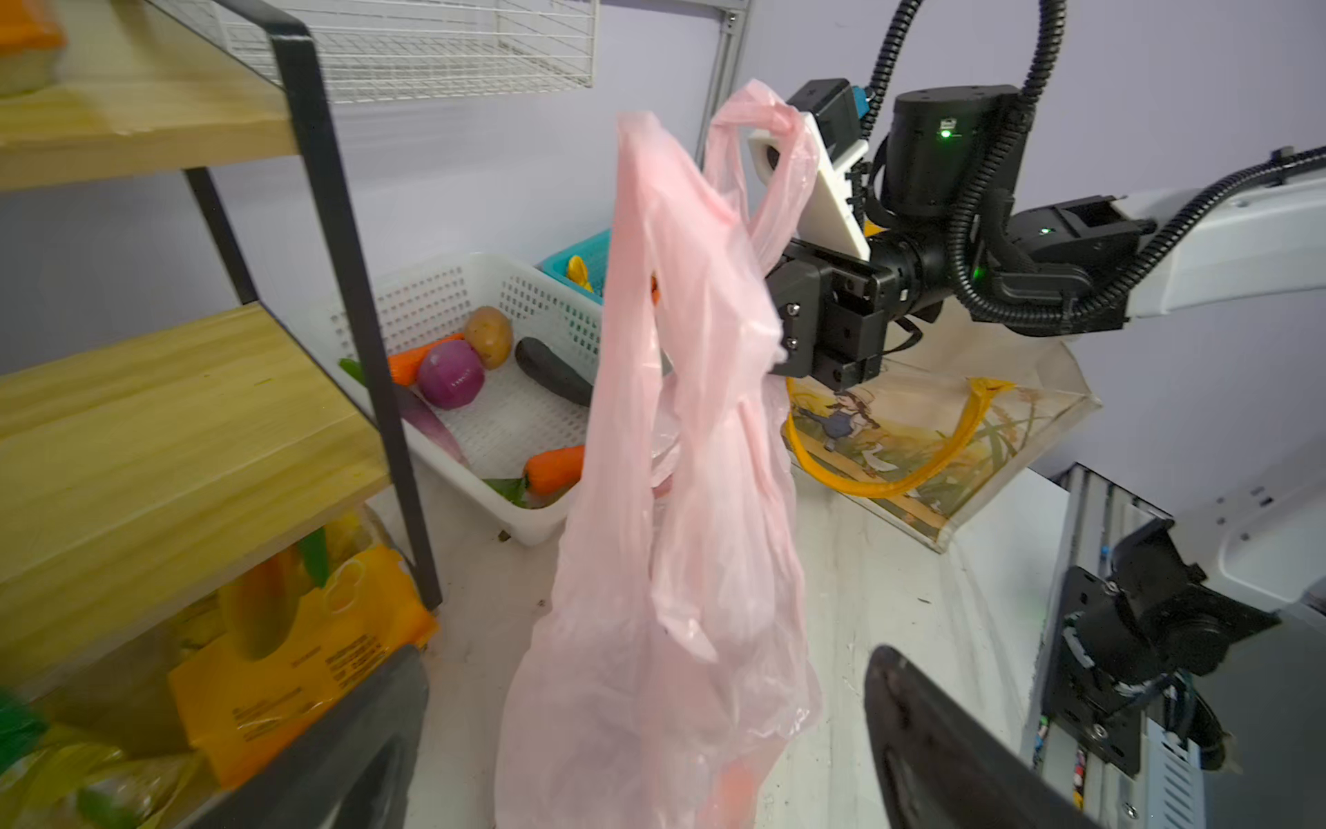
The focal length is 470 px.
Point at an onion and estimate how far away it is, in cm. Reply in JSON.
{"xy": [449, 381], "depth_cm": 49.7}
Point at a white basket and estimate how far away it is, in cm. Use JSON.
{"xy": [518, 421], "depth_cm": 54.0}
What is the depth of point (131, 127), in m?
0.13
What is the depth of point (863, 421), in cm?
49.4
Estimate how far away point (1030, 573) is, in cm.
52.5
